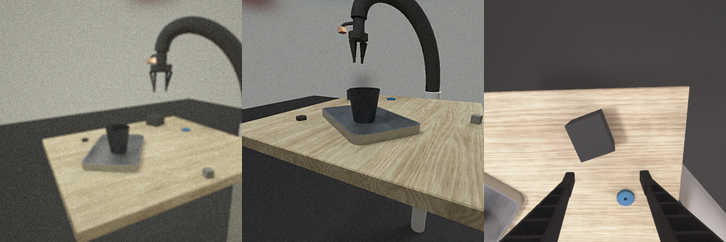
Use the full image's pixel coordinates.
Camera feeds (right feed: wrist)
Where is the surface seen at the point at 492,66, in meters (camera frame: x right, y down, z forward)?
(-0.831, -0.403, 1.167)

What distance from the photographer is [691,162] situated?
50.47 inches

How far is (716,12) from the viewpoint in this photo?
3.342 ft

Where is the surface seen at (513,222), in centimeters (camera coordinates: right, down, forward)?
(-21.6, 24.0, 37.3)

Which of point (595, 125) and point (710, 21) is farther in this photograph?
point (710, 21)

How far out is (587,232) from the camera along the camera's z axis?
1.218 ft

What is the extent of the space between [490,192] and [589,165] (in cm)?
23.3

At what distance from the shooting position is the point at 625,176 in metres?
0.331

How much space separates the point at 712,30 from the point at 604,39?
2.390 ft

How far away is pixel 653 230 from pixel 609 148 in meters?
0.250

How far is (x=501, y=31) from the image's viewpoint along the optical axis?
3.628 ft

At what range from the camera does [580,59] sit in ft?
3.699

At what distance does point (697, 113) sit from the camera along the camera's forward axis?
1183 millimetres

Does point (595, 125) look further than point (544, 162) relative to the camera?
No

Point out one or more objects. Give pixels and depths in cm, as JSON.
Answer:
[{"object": "gear", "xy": [626, 200], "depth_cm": 33.6}, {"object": "box", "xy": [590, 135], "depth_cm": 26.3}]

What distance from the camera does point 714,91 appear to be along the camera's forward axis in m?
1.138

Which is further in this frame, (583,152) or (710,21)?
(710,21)

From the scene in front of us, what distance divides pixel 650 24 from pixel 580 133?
1096 millimetres
